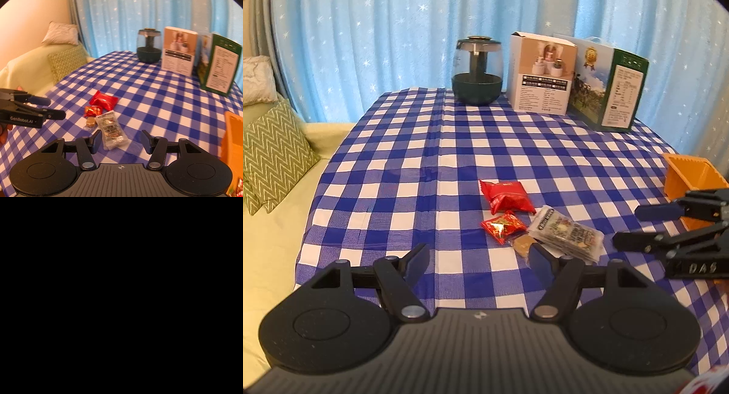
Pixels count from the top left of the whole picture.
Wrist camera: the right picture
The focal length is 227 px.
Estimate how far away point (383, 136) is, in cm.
39.1
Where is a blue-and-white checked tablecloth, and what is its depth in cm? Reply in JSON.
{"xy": [486, 145], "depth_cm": 38.0}
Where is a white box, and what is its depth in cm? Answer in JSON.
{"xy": [541, 74], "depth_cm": 45.0}
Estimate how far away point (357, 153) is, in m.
0.348
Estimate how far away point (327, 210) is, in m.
0.251
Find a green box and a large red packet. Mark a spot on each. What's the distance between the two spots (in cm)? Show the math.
Green box: at (612, 88), depth ≈ 39.3 cm
Large red packet: at (506, 196), depth ≈ 25.7 cm
Offset across the image ≈ 34.4 cm
Depth offset = 39.3 - 25.7 = 13.6 cm
Distance = sqrt(offset across the image^2 + depth offset^2) = sqrt(34.4^2 + 13.6^2) = 37.0 cm
